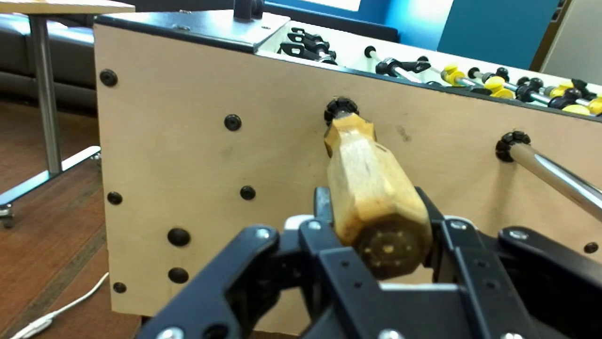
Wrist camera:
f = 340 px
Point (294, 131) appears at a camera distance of 0.29 meters.
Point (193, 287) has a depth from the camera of 0.09 meters.
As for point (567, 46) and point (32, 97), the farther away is point (567, 46).
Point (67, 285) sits 1.13 meters from the camera.
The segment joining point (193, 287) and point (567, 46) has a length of 5.42 meters.
